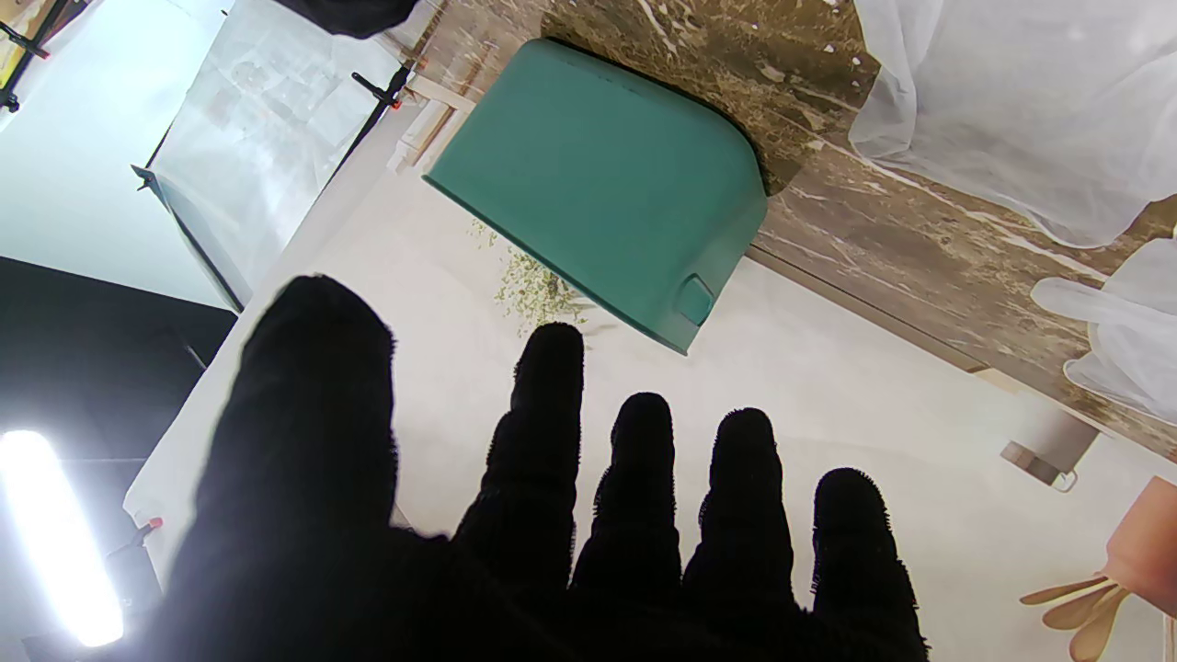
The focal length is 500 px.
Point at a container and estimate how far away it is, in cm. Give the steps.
Location: (598, 185)
Edge pixels: (551, 270), (678, 92)
Size in pixels = sqrt((678 - 551)**2 + (270 - 92)**2) = 219 px
Physical size ~ 14.4 cm
Depth = focal length * physical size / size in pixels = 500 * 14.4 / 219 = 32.9 cm
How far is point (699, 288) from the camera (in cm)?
37.0
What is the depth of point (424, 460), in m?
0.83
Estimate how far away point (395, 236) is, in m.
0.99
